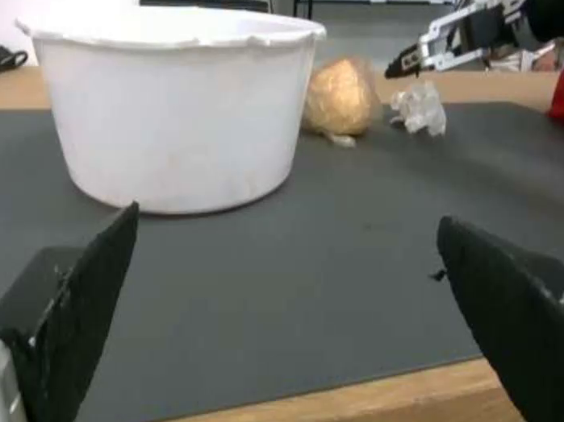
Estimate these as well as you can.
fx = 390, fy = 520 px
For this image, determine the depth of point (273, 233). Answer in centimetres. It's 25.5 centimetres away.
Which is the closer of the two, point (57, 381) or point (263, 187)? Point (57, 381), it seems.
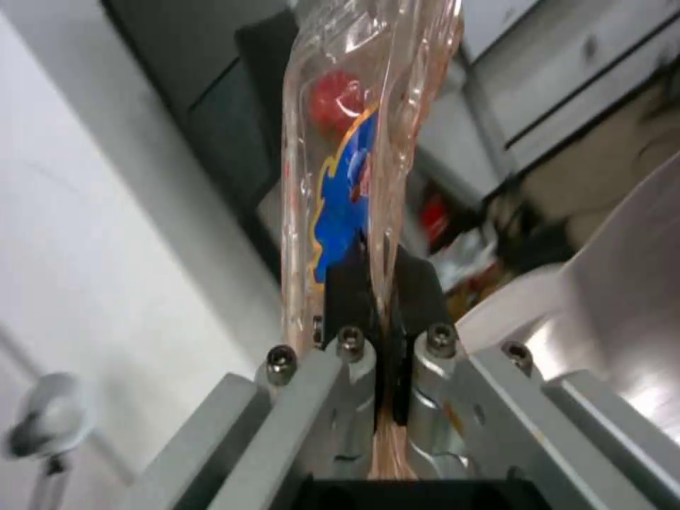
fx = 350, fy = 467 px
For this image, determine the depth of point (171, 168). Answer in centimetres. It's 74.1 centimetres away.
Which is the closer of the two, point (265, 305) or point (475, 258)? Point (265, 305), it seems.
